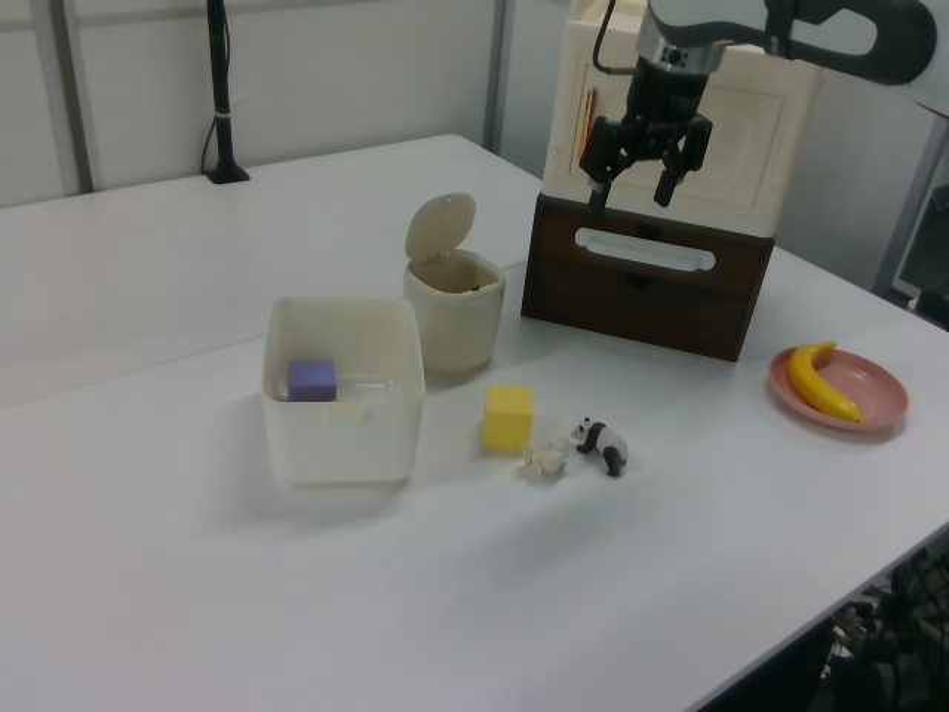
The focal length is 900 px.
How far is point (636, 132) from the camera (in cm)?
94.6
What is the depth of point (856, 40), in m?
0.65
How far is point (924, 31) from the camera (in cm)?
61.9
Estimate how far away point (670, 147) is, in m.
0.97
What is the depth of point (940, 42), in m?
0.62
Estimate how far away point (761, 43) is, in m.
0.70
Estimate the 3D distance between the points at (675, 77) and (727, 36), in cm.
19.4
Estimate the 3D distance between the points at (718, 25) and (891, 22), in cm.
14.0
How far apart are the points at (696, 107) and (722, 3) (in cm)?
21.9
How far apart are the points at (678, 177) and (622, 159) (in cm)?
8.9
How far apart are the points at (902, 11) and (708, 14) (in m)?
0.15
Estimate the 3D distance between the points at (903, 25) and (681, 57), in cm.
27.8
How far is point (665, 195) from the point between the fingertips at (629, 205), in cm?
4.5
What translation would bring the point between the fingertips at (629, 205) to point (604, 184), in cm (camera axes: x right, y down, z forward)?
-3.5, -1.5, -4.7
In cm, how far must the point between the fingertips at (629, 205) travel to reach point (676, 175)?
6.1
